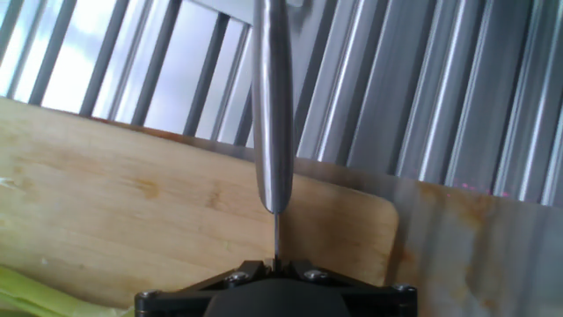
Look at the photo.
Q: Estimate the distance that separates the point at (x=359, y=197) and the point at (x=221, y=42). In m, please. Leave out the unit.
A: 0.162
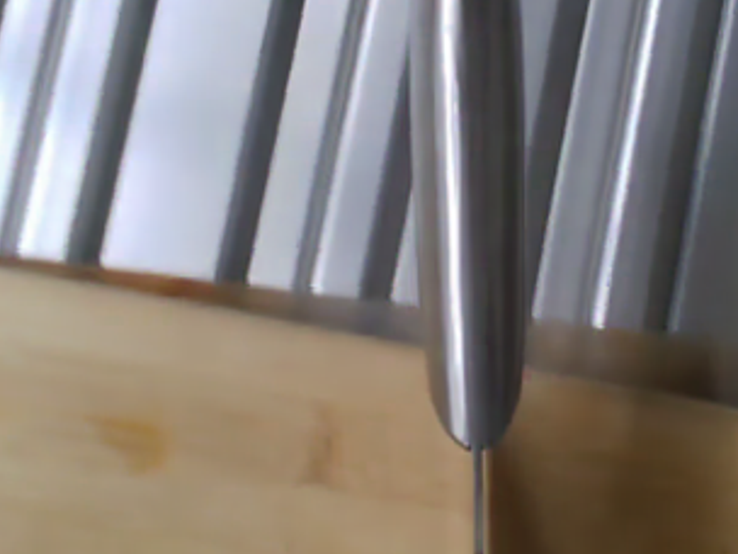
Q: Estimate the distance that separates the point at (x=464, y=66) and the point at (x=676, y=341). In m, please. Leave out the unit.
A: 0.171
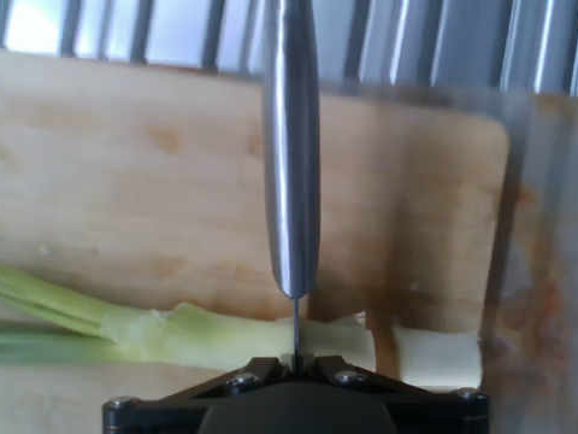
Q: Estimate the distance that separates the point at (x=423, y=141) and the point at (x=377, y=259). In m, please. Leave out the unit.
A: 0.067
